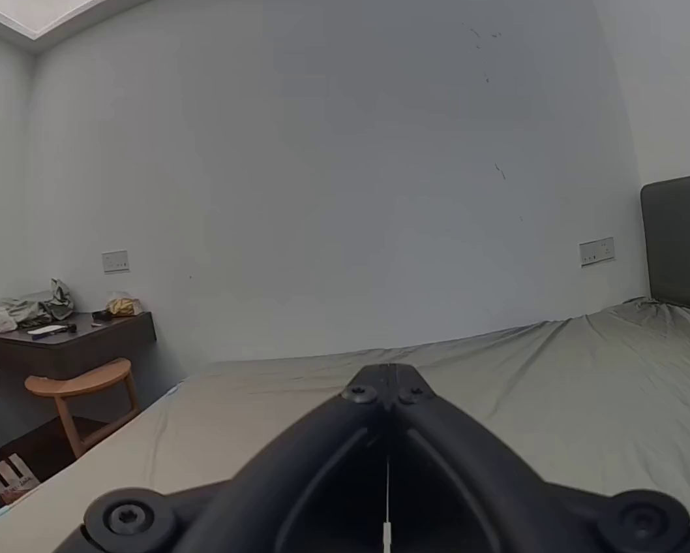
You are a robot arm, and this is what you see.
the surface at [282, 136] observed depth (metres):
1.4
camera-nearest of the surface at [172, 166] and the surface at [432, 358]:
surface at [432, 358]
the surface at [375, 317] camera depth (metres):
1.5
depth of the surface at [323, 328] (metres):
1.5
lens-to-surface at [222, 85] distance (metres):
1.4
